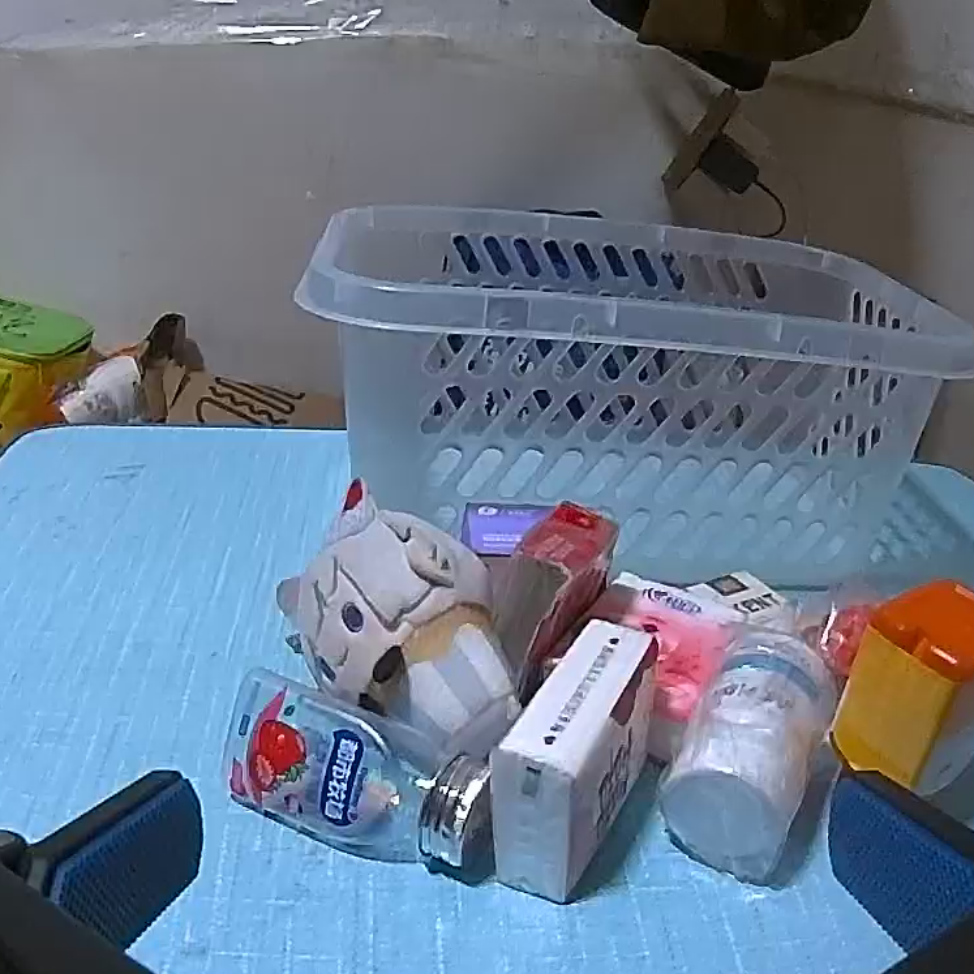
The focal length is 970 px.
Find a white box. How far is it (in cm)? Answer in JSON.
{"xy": [574, 762], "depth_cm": 24.0}
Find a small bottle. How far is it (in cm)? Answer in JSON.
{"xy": [338, 782], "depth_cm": 26.6}
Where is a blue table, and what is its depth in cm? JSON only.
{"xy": [56, 623], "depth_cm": 35.1}
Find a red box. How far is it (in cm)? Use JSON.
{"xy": [554, 580], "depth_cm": 30.4}
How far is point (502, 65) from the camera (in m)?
1.01
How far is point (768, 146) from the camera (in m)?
1.04
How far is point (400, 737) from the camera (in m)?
0.27
